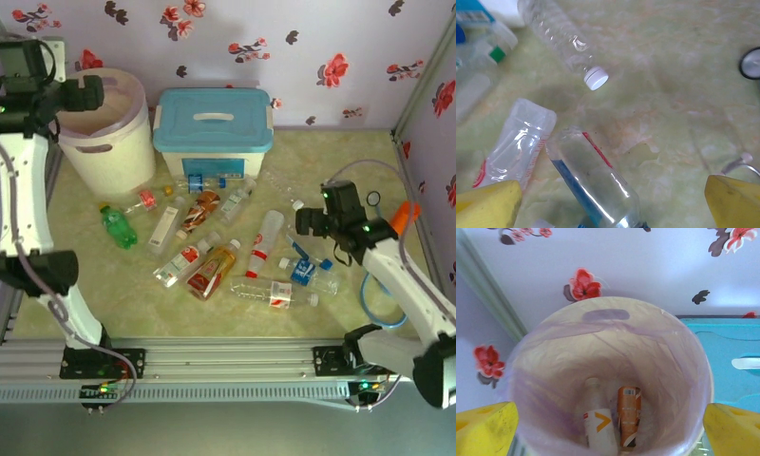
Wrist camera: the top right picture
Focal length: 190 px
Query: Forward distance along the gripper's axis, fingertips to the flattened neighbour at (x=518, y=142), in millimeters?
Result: 106
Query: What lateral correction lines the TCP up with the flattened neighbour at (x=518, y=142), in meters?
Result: left 0.11
